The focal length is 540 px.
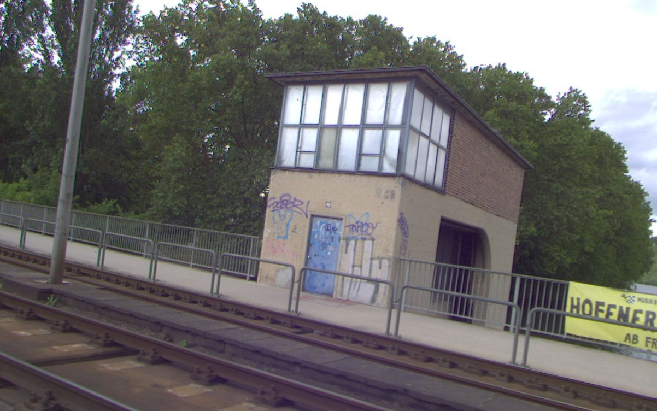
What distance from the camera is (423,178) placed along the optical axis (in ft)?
46.6

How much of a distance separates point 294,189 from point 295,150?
1049mm

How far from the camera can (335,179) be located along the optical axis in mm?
13782

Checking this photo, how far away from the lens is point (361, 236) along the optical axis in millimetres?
13196

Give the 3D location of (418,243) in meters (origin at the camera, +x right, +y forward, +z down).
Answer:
(2.34, 13.86, 0.94)

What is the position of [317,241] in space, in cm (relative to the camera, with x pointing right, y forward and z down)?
(-27, 1396, 92)

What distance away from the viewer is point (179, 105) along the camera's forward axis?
4308cm

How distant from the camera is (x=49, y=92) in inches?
1390

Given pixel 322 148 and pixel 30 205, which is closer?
pixel 322 148

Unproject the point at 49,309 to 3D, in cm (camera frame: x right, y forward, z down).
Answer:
(-329, 633, 118)

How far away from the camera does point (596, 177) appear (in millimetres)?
62124

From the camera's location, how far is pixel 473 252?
2041 cm

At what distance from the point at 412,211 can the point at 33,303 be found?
8654 millimetres

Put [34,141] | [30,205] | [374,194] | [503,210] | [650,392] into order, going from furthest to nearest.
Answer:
[34,141] > [30,205] > [503,210] > [374,194] > [650,392]

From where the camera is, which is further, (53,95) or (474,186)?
(53,95)

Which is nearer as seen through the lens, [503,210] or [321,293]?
[321,293]

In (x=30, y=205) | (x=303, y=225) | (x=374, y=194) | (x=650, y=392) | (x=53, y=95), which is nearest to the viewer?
(x=650, y=392)

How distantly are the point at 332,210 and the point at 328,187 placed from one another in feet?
1.93

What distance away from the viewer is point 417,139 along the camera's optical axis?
14.4 metres

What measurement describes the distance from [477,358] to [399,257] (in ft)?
15.2

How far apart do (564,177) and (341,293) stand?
48.4 m

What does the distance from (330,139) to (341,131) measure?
0.34m

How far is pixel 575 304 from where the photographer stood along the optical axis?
10445 millimetres
